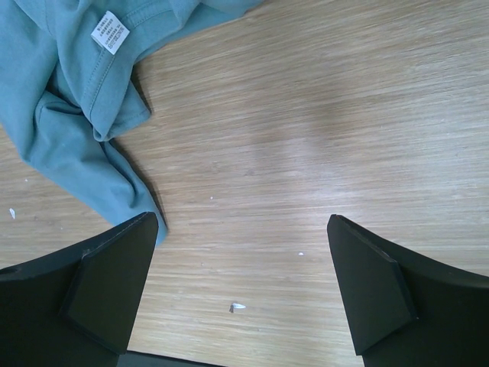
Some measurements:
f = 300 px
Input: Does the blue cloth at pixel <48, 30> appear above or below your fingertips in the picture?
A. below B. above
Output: B
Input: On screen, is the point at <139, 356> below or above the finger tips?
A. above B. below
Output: B
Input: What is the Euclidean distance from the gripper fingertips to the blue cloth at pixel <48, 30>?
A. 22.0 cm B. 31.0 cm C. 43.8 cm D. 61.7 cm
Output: A
